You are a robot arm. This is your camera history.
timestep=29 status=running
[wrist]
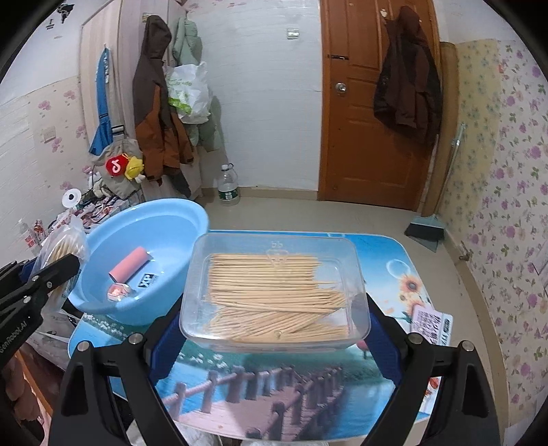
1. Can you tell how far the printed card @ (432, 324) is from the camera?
21.8 cm or so.
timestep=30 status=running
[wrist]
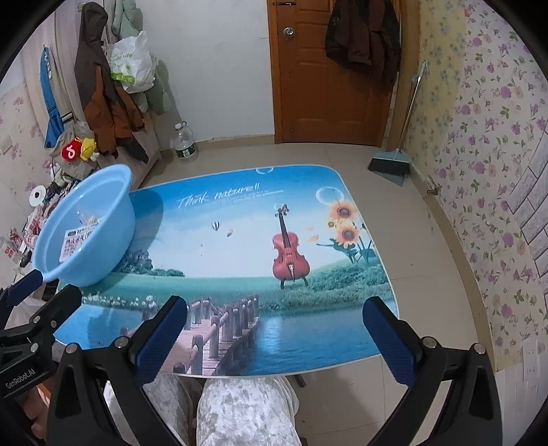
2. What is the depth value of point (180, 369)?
It's about 18.2 cm away.
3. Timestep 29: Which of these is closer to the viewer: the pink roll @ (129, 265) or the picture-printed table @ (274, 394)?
That's the picture-printed table.
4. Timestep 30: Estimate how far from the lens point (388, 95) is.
Its depth is about 116.8 cm.
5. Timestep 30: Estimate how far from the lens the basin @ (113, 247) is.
The depth is 23.9 cm.
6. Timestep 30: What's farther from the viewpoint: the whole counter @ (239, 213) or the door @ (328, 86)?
The door is farther.
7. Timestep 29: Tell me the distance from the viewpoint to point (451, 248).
106.5 cm.
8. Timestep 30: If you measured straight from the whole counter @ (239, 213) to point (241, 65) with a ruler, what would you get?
The distance is about 136.2 cm.
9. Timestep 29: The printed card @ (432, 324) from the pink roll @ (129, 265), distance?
My estimate is 50.8 cm.
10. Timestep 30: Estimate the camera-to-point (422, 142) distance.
Close to 107.3 cm.
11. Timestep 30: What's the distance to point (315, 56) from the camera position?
Around 101.2 cm.
